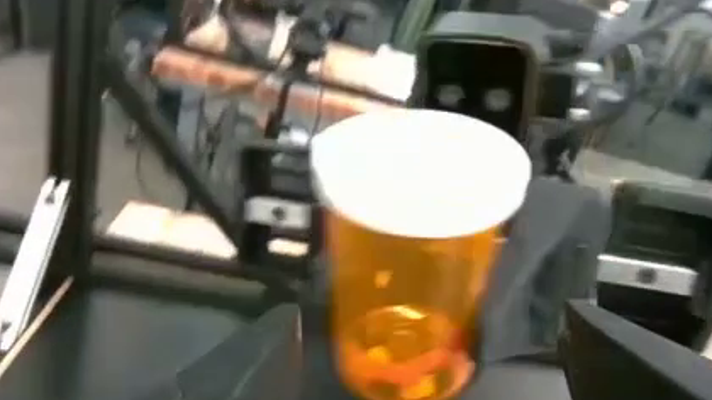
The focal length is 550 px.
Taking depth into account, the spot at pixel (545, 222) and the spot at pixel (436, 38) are 3.2 in apart.
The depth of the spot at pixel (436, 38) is 7.9 in.
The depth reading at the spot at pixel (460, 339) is 4.8 in.
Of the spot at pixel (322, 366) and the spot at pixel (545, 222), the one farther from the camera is the spot at pixel (322, 366).
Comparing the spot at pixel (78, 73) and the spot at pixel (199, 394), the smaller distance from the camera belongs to the spot at pixel (199, 394).
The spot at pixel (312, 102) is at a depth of 55.3 in.
